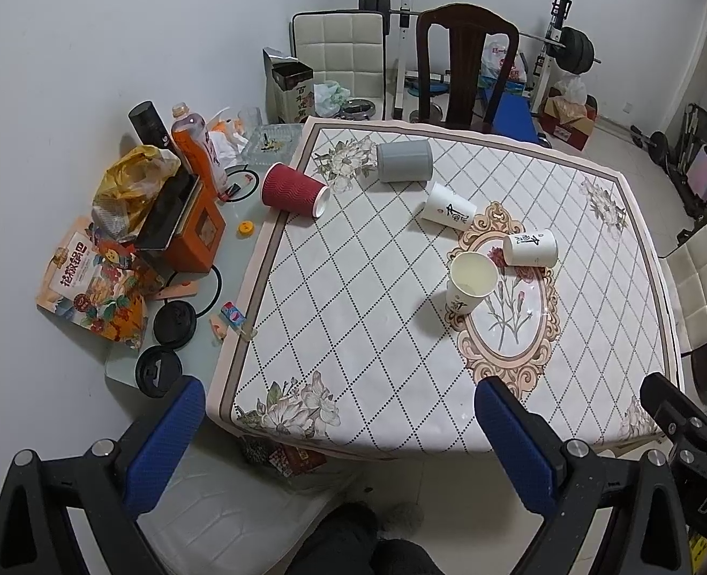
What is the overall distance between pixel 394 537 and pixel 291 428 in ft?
2.643

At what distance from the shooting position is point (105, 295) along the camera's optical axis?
16.67 inches

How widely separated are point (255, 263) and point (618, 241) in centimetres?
79.8

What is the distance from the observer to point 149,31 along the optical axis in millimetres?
421

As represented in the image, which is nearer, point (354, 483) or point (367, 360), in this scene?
point (367, 360)

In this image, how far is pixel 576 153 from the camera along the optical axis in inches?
70.24

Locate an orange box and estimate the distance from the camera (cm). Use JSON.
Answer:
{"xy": [190, 235], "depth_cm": 49.2}

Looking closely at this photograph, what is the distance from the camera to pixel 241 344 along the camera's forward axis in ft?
1.645

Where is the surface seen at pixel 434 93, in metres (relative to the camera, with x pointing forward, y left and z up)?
(2.058, -0.606, 1.409)

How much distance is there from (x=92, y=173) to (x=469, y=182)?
74.4cm

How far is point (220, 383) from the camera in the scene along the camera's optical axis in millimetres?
470

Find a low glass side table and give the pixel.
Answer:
(228, 294)

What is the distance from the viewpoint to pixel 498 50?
5.152 feet

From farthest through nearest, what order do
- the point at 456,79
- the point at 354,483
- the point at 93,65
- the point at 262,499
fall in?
the point at 456,79 → the point at 354,483 → the point at 262,499 → the point at 93,65

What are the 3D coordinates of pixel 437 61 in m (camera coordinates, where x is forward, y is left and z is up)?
(2.018, -0.662, 1.709)

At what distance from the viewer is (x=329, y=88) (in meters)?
1.193

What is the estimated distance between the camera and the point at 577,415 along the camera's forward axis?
0.420 meters

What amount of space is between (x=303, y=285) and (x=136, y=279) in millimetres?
299

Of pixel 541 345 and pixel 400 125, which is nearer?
pixel 541 345
